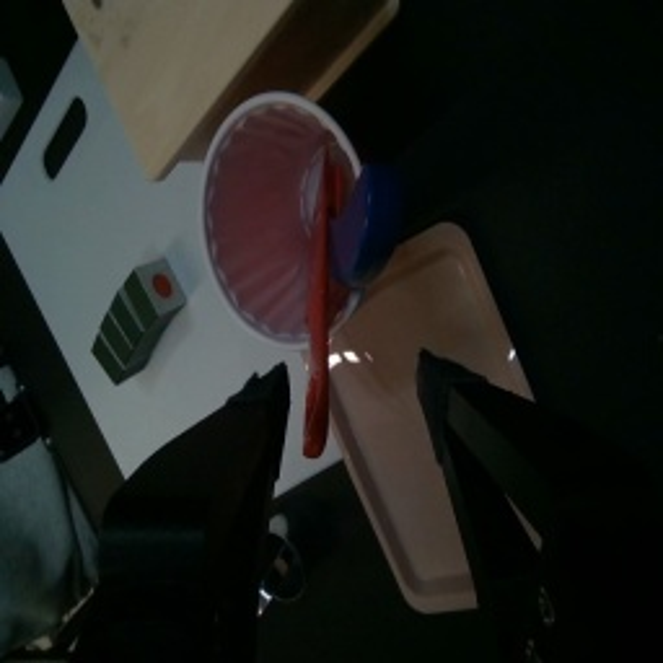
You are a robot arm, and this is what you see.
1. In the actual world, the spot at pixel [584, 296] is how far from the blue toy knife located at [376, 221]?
17.4 centimeters
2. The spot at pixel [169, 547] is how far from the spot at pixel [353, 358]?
24.5 centimeters
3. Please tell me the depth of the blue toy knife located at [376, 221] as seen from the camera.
14.0 centimeters
